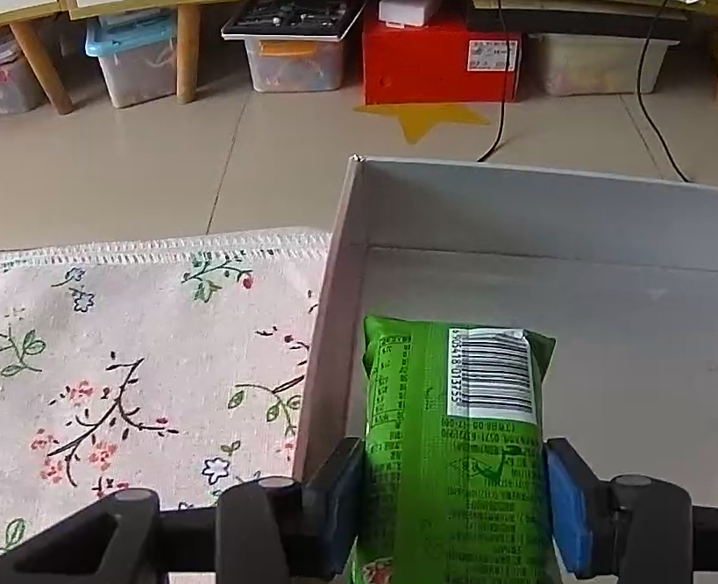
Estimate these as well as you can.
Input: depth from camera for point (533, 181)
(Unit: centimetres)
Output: 23.5
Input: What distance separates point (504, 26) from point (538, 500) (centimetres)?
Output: 84.0
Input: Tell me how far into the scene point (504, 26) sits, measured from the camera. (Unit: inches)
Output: 33.2
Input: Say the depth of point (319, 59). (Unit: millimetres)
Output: 917
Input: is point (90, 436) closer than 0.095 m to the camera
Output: no
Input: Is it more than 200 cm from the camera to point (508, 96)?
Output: no
